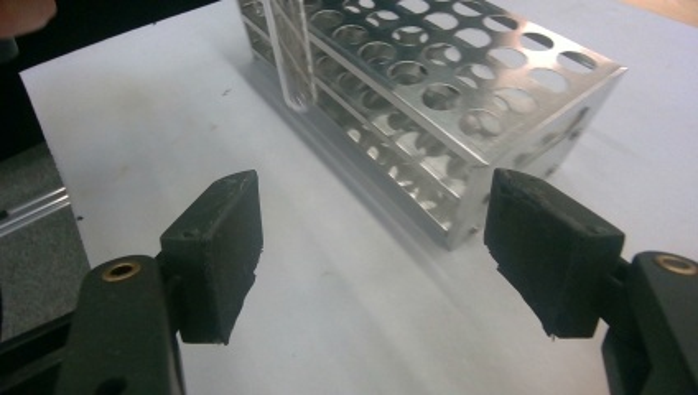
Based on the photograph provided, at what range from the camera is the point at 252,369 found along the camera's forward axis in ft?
0.55

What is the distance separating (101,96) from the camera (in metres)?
0.30

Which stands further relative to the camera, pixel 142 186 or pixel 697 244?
pixel 142 186

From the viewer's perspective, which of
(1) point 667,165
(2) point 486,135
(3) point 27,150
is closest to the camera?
(2) point 486,135

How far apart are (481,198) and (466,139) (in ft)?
0.11

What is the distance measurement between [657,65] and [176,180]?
1.244 ft

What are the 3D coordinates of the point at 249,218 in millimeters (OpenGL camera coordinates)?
(-26, -5, -92)

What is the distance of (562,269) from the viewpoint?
0.239ft

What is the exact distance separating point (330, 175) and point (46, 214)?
121.5 cm

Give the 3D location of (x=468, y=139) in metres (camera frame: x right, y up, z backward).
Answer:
(0.050, 0.024, -0.149)

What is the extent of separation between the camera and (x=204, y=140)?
26.0cm

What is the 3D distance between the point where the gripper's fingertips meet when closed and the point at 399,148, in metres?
0.09

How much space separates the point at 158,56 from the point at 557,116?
0.33 metres

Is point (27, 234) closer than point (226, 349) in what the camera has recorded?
No

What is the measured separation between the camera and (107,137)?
0.879ft

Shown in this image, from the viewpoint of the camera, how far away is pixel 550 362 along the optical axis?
0.538 feet

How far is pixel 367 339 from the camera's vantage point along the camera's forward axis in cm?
17.4

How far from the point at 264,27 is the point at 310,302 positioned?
0.659 ft

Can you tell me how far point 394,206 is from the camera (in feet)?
0.72

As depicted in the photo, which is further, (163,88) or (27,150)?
(27,150)

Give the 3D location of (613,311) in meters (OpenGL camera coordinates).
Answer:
(0.051, -0.022, -0.068)

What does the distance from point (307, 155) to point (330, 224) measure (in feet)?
0.19

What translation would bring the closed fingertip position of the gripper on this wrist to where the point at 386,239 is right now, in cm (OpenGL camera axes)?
(1.3, -1.8, -9.3)

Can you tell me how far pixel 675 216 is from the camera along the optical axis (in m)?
0.20

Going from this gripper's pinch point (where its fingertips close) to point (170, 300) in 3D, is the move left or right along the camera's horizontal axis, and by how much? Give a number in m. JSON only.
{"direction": "left", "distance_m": 0.042}

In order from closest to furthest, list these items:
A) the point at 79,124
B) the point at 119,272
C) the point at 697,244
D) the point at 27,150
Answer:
the point at 119,272
the point at 697,244
the point at 79,124
the point at 27,150

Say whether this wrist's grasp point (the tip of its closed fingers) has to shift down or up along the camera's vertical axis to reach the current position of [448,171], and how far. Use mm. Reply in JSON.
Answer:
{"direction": "up", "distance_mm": 19}
